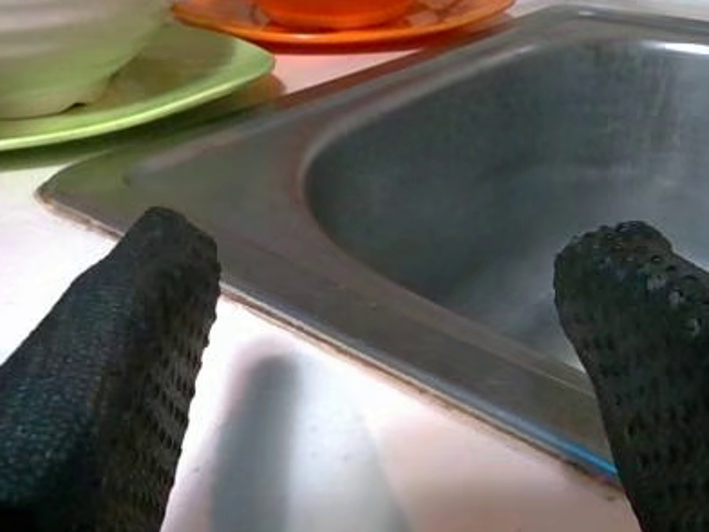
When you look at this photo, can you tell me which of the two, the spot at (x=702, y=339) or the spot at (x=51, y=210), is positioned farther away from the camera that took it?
the spot at (x=51, y=210)
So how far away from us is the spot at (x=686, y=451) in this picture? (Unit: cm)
approximately 7.5 cm
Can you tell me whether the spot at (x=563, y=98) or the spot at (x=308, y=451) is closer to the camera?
the spot at (x=308, y=451)
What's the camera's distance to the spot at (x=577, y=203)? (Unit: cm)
approximately 47.6 cm
